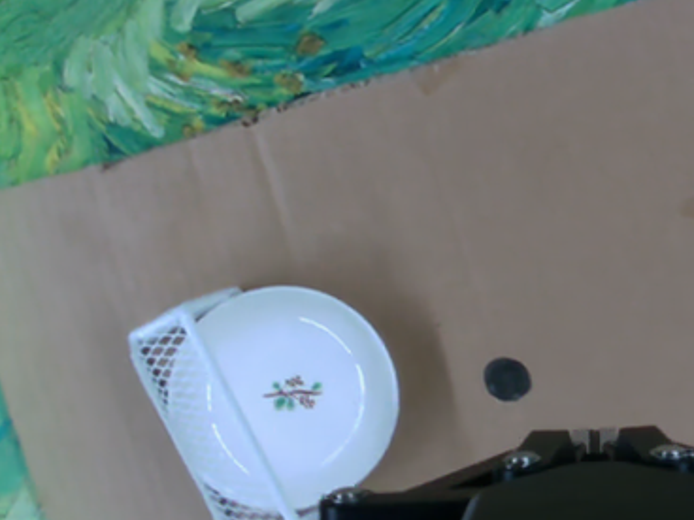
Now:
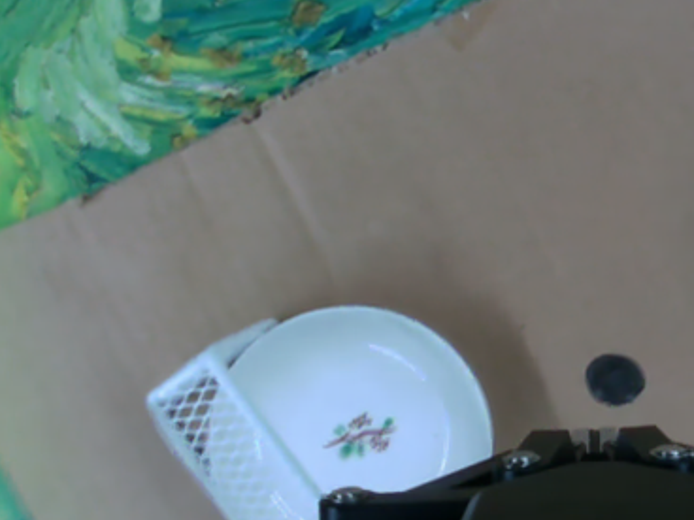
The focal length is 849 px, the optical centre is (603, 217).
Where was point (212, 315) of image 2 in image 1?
[190, 275]
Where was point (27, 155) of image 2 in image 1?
[64, 123]
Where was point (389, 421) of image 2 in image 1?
[317, 385]
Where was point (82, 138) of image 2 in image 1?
[110, 116]
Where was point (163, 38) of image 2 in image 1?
[189, 46]
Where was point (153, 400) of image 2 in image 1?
[134, 338]
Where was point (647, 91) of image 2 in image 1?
[572, 152]
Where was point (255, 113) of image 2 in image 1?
[253, 119]
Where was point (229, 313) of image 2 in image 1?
[204, 276]
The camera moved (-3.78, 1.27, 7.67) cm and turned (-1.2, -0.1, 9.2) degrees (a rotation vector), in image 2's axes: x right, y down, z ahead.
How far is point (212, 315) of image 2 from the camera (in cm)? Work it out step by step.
Same point in image 1: (190, 275)
Lens distortion: small
Without the rotation = (190, 275) rotated by (1.2, 0.1, -9.2) degrees = (206, 322)
Shift in y = 322 - 315 = 7 px, too small to triangulate
Depth: about 34.0 cm
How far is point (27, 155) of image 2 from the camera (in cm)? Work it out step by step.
Same point in image 1: (64, 123)
Lens distortion: small
Without the rotation = (64, 123) rotated by (1.2, 0.1, -9.2) degrees = (56, 193)
Shift in y = 193 - 155 = 38 px
Pixels from centre = 193 - 217 = -24 px
Depth = (focal length * move down - pixels from centre * move ahead) / shift = (849 * 1.27 - (-24) * 7.67) / 38 = (1078.23 - (-184.08)) / 38 = 1262.31 / 38 = 33.2 cm
